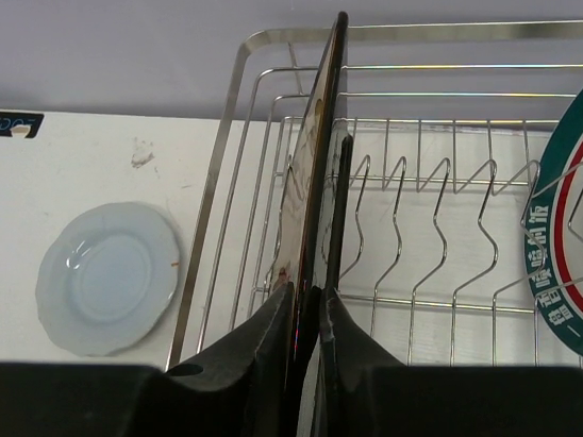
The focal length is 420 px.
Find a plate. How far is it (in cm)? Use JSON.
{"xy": [109, 270], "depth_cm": 40.6}
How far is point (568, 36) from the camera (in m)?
0.291
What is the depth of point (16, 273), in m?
0.434
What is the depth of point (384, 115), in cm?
41.2
